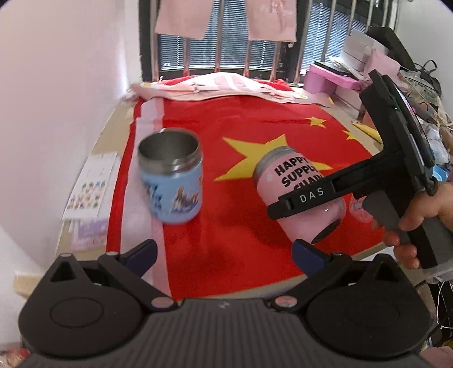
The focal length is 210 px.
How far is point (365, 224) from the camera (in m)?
0.32
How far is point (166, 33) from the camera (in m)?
0.58
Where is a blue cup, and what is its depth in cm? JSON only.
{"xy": [172, 178], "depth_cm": 23.2}
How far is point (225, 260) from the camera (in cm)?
26.5
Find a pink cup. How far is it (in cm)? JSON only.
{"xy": [275, 175], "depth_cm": 23.8}
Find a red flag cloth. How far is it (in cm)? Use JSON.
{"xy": [226, 226], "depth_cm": 30.3}
